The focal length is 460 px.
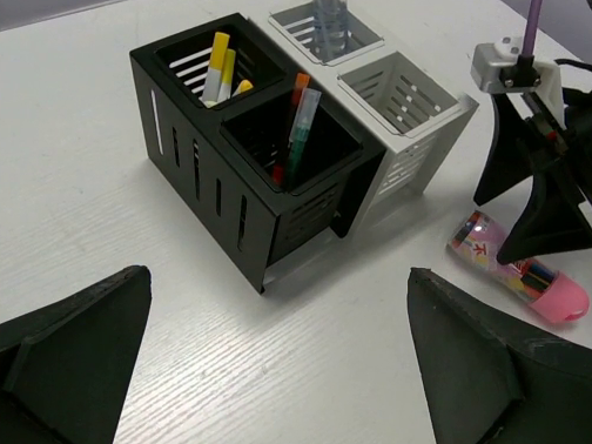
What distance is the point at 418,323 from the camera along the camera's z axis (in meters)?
0.14

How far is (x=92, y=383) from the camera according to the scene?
107mm

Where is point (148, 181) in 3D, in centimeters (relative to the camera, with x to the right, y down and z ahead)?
(-14.5, -4.0, 45.3)

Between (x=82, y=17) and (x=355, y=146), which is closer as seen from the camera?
(x=355, y=146)

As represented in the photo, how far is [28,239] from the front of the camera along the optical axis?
402mm

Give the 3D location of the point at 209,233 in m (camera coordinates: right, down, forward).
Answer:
(-0.080, 0.010, 0.429)

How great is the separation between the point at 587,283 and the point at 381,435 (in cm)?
27.5

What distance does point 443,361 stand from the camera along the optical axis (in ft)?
0.37

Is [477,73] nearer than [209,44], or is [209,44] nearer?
[477,73]

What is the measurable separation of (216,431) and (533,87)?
0.34m

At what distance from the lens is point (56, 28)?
1.810 ft

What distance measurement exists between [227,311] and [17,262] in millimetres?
185

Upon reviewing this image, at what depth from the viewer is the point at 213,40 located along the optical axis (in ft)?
1.31

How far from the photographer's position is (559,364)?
0.231ft

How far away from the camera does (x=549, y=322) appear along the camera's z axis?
1.415ft

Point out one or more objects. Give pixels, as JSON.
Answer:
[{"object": "clear tube", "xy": [329, 22]}]

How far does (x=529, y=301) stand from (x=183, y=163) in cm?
34.1

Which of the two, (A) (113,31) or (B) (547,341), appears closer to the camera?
(B) (547,341)
